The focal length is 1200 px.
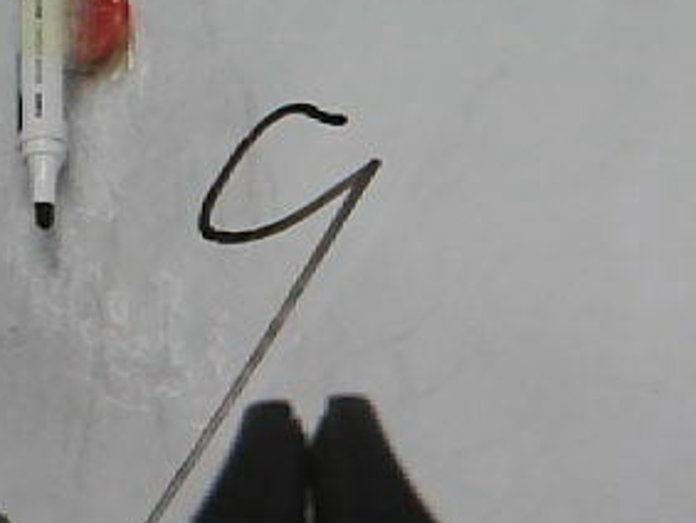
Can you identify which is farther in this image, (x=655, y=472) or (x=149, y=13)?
(x=149, y=13)

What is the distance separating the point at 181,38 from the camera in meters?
0.377

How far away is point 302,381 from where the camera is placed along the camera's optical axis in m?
0.328

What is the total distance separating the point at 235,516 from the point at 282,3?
0.966ft

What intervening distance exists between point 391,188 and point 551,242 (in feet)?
0.157

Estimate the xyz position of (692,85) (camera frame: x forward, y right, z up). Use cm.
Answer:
(31.7, 9.0, 4.6)

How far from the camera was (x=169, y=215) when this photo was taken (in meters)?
0.358

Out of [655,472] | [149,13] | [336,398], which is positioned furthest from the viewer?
[149,13]

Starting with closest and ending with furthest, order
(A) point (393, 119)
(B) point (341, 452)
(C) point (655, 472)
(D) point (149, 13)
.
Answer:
(B) point (341, 452)
(C) point (655, 472)
(A) point (393, 119)
(D) point (149, 13)

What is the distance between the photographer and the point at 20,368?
358 mm

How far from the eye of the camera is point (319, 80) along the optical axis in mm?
355

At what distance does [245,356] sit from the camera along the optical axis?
0.336 m

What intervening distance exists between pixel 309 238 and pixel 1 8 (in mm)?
149

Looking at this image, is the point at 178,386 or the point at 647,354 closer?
the point at 647,354

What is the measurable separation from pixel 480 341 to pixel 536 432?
0.027 metres

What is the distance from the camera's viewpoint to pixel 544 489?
29.9 centimetres

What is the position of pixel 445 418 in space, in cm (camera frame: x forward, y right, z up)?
(31.3, 2.5, -4.0)

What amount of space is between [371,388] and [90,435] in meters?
0.083

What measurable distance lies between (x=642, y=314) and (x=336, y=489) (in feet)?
0.729

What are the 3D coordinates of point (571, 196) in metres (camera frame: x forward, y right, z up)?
(0.319, 0.059, 0.017)

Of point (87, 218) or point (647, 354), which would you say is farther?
point (87, 218)

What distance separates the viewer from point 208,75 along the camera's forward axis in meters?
0.369

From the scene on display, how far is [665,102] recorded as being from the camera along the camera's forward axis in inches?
12.51
